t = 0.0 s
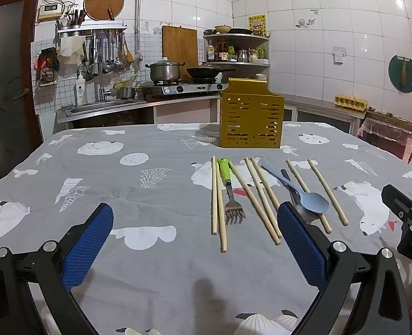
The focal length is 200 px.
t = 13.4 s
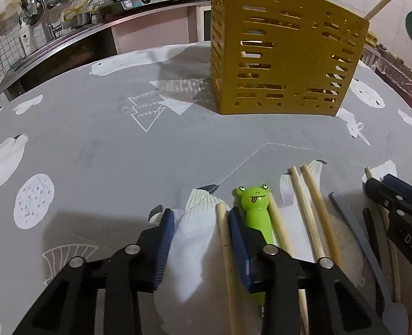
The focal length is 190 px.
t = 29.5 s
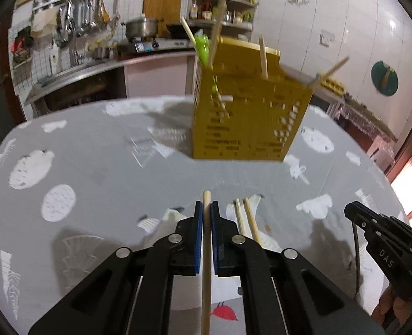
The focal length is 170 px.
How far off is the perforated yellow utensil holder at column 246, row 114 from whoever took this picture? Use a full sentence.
The photo places the perforated yellow utensil holder at column 246, row 114 at a depth of 19.7 centimetres.
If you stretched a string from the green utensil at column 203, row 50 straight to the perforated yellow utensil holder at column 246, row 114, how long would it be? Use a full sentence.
In the real scene, the green utensil at column 203, row 50 and the perforated yellow utensil holder at column 246, row 114 are separated by 10.6 centimetres, point to point.
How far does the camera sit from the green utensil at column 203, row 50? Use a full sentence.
From the look of it, the green utensil at column 203, row 50 is 18.6 centimetres from the camera.
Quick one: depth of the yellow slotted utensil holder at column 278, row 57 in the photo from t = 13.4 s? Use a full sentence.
The distance between the lens and the yellow slotted utensil holder at column 278, row 57 in the photo from t = 13.4 s is 13.7 centimetres.
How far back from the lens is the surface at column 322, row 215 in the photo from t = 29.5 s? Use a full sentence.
The photo places the surface at column 322, row 215 in the photo from t = 29.5 s at a depth of 19.3 centimetres.
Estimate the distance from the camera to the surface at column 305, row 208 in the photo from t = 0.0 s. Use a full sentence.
Looking through the camera, the surface at column 305, row 208 in the photo from t = 0.0 s is about 25.9 centimetres away.
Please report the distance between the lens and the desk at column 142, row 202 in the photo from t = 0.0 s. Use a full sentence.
The range from the camera to the desk at column 142, row 202 in the photo from t = 0.0 s is 27.2 centimetres.
